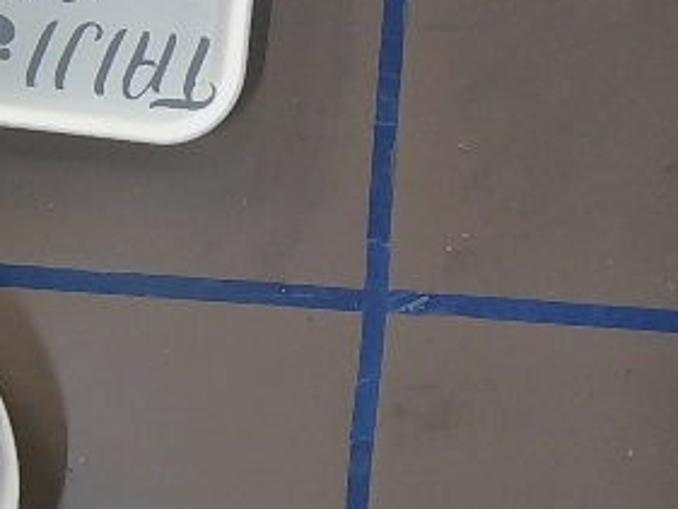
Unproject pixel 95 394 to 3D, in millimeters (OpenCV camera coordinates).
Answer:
(-106, 61, 484)

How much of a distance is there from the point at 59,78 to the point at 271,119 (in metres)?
0.092

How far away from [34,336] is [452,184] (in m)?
0.192

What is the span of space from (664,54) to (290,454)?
23.8cm

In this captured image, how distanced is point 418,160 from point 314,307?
78 millimetres

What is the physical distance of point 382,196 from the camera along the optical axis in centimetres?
48.3

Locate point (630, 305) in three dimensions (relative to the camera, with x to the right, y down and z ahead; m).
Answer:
(0.128, 0.022, 0.491)

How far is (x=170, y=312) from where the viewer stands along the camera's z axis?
0.483m

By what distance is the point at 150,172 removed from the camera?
0.478 metres

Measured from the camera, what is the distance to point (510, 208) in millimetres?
486

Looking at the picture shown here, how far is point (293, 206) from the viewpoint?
0.482 m

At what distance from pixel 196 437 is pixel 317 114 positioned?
150 mm

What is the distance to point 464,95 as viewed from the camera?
0.481 metres

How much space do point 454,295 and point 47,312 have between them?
177mm

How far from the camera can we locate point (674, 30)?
48.3 cm

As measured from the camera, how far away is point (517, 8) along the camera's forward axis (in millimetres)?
480

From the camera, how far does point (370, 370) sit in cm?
48.8

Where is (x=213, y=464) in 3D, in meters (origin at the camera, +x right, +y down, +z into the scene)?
(-0.055, 0.092, 0.488)
